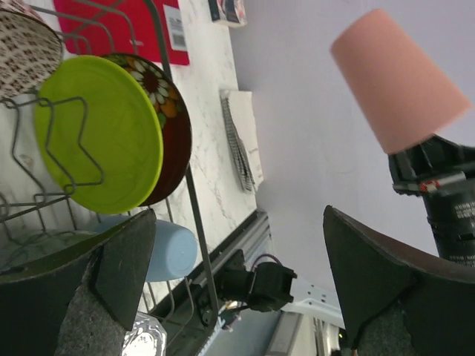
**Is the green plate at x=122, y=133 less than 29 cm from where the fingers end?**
yes

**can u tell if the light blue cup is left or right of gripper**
left

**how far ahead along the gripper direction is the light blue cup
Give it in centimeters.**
5 cm

